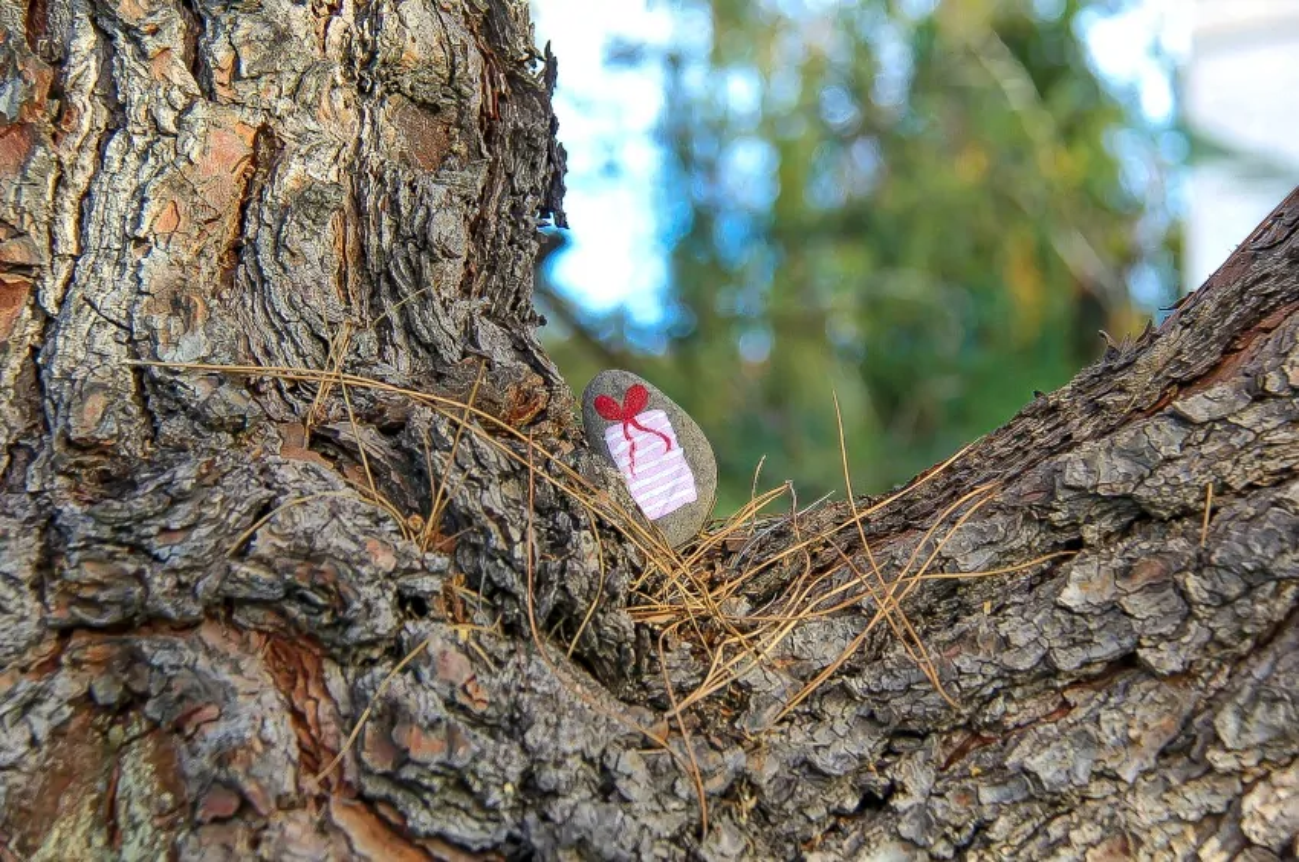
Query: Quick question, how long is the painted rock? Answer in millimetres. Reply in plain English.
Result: The estimate for the length of the painted rock is 55 mm.
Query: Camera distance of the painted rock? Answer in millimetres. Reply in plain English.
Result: The camera is separated from the painted rock by 434 mm.
